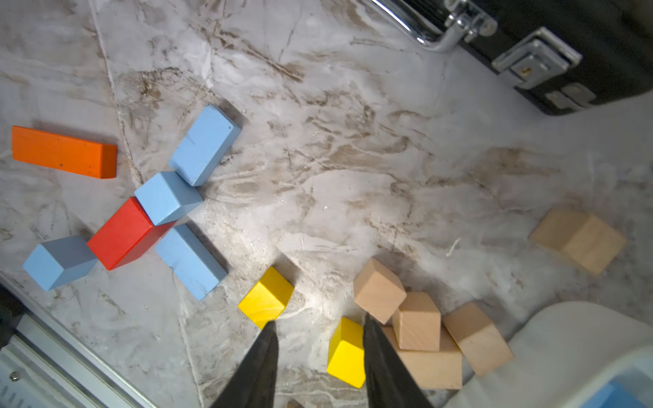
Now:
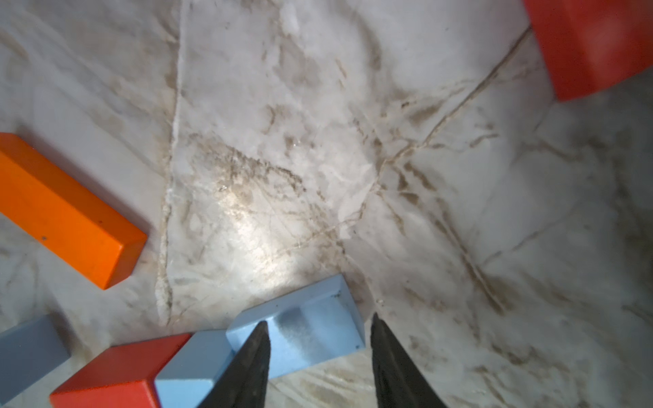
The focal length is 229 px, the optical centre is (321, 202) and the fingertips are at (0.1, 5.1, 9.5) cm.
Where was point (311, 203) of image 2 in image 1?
[187, 77]
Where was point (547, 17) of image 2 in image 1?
out of view
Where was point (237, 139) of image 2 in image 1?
[141, 65]
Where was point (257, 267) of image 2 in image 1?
[177, 129]
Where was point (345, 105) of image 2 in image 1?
[181, 19]
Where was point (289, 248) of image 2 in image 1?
[188, 108]
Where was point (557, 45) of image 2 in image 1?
out of view
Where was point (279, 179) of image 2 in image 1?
[167, 74]
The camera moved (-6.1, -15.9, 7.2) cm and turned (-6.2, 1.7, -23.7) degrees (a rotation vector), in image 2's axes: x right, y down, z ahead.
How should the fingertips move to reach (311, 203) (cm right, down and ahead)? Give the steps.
In image 1: (187, 77)
Lens distortion: small
Without the rotation = (187, 77) rotated by (6.2, -1.7, 23.7) degrees = (240, -10)
Parallax in y = -10 - 203 = -213 px
Pixels from centre = -10 - 202 = -212 px
Depth = (focal length × move down - pixels from centre × move ahead) / parallax = (229 × (-15.9) - (-212) × 7.2) / (-213) = (-3641.1 - (-1526.4)) / (-213) = -2114.7 / (-213) = 9.9 cm
Right of the camera = (x - centre x) × depth / focal length = (311 - 321) × 9.9 / 229 = -0.4 cm
Down from the camera = (y - centre y) × depth / focal length = (203 - 202) × 9.9 / 229 = 0.0 cm
From the fingertips = (right, down, depth) - fingertips = (-0.4, 0.0, 9.9) - (0.1, 5.1, 9.5) = (-0.5, -5.1, 0.4) cm
Is that point where the fingertips would close? no
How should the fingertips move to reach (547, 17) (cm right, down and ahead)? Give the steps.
In image 1: out of view, so can't triangulate
Depth by eye ≈ 7.8 cm
Right of the camera ≈ 7.7 cm
Down from the camera ≈ -5.9 cm
From the fingertips = (right, down, depth) - fingertips = (7.7, -5.9, 7.8) - (0.1, 5.1, 9.5) = (7.6, -11.0, -1.7) cm
Is that point where the fingertips would close? no
